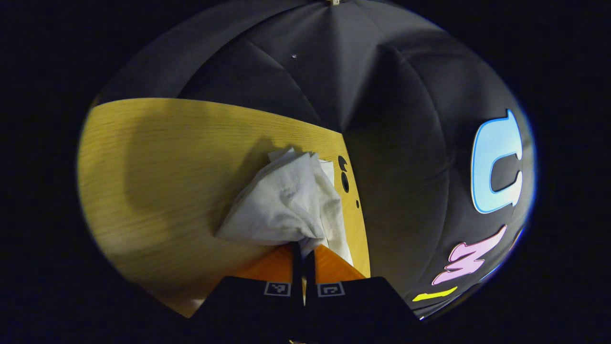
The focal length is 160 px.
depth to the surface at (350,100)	38.4 cm
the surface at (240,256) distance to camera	8.6 cm
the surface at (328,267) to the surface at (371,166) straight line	40.6 cm
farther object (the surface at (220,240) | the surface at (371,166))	the surface at (371,166)
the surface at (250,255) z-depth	9.3 cm
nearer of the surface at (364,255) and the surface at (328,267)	the surface at (328,267)
